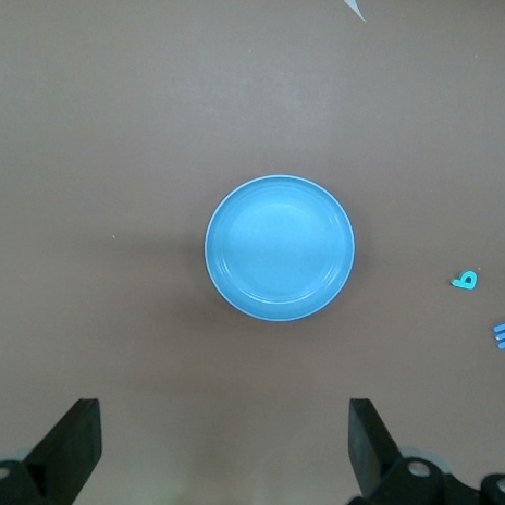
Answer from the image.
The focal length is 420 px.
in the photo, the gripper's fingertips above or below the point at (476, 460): Above
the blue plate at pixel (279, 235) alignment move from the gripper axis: Right: 45 mm and up: 44 mm
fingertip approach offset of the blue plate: 410 mm
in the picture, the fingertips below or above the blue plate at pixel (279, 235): Below
